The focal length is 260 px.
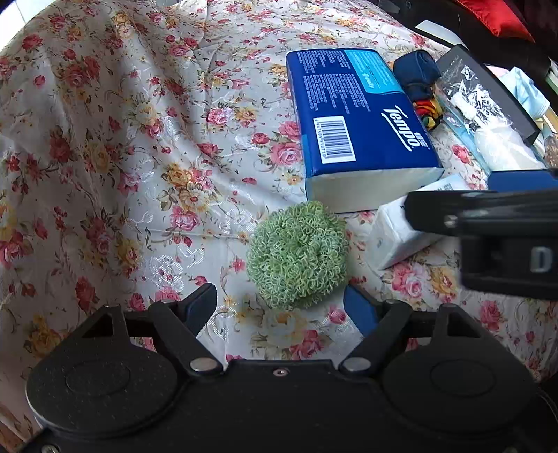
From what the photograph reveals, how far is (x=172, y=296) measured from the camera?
17.7 centimetres

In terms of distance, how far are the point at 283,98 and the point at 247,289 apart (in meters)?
0.198

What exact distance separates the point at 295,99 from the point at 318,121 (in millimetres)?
34

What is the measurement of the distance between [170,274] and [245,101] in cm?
19.2

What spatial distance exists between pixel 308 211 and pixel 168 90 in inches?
8.13

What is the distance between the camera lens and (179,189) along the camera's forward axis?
0.207m

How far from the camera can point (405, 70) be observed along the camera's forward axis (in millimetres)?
210

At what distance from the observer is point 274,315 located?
0.541 ft

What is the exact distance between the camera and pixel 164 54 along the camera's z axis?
26.3 centimetres

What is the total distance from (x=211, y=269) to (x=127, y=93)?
205mm

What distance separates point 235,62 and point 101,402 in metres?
0.365

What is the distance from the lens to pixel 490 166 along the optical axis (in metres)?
0.182

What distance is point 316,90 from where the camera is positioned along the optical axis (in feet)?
0.563

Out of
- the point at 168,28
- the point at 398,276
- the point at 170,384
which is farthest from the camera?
the point at 168,28

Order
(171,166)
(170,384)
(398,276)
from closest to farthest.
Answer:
(170,384) < (398,276) < (171,166)

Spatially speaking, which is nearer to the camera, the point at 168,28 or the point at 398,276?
the point at 398,276

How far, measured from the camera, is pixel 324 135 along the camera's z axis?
15.3 centimetres

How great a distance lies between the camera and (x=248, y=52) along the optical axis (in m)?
0.300

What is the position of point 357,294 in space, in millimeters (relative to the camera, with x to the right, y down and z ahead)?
(36, 32, 119)

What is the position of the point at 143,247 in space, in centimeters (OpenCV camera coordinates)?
(-11.2, 1.7, 19.1)

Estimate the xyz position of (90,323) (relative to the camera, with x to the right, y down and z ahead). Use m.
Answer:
(-0.070, 0.035, 0.072)

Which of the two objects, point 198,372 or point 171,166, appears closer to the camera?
point 198,372

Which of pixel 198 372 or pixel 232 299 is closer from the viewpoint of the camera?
pixel 198 372
